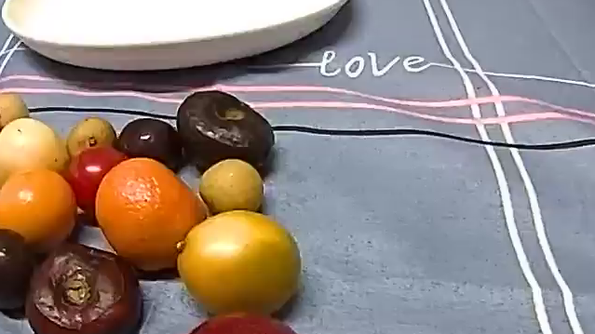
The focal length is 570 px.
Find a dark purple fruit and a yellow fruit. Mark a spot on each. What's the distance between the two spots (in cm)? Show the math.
Dark purple fruit: pixel (83, 307), depth: about 18.6 cm
Yellow fruit: pixel (238, 260), depth: about 18.3 cm
Difference across the image: about 5.6 cm
Depth difference = 18.6 - 18.3 = 0.3 cm
Distance = sqrt(difference across the image^2 + depth difference^2) = sqrt(5.6^2 + 0.3^2) = 5.6 cm
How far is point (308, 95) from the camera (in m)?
0.302
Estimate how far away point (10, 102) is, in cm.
27.3
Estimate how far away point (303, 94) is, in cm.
30.4
